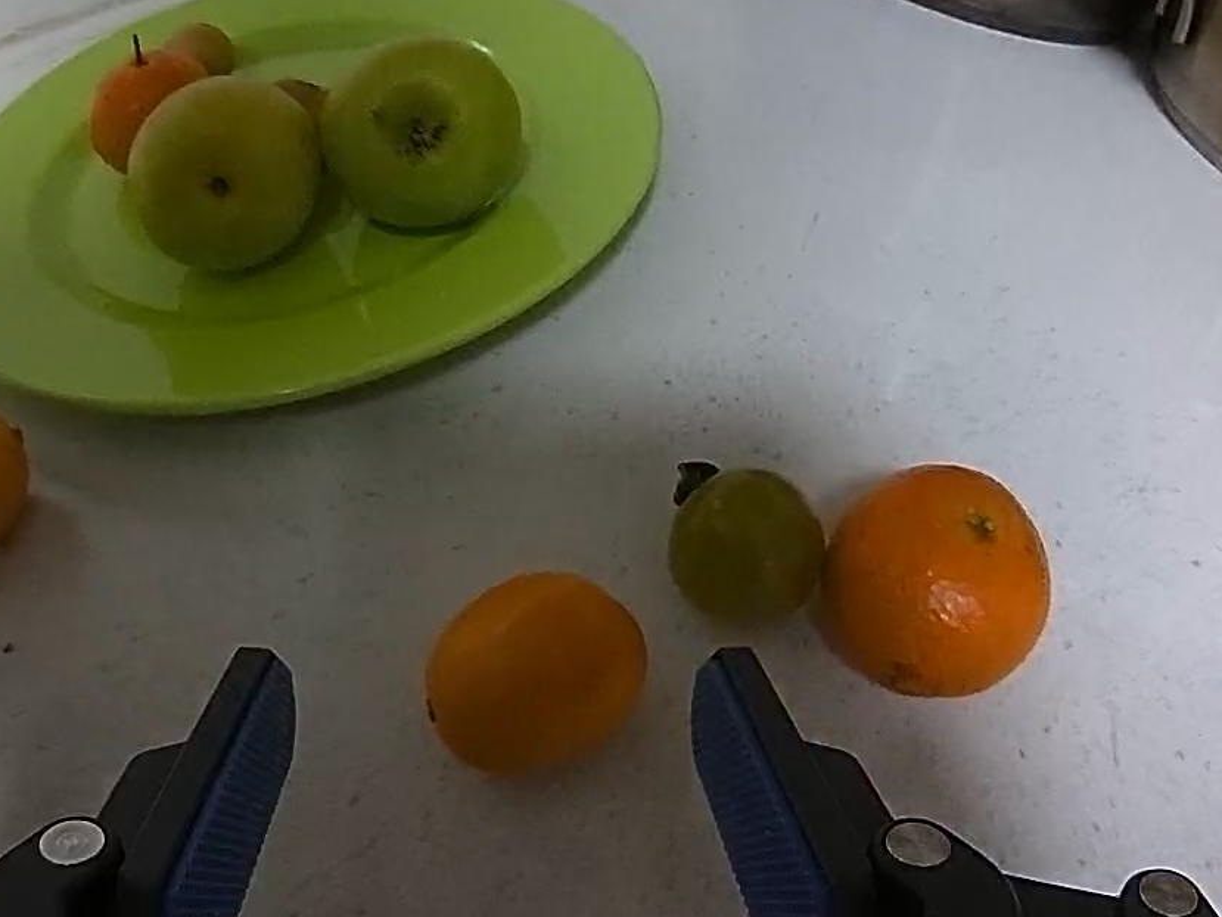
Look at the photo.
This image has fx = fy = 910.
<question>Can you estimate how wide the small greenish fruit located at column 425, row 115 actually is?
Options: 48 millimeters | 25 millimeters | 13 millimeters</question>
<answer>48 millimeters</answer>
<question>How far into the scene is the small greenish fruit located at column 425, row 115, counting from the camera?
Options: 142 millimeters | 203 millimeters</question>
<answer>203 millimeters</answer>
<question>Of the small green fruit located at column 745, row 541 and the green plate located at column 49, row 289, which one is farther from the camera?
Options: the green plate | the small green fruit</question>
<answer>the green plate</answer>
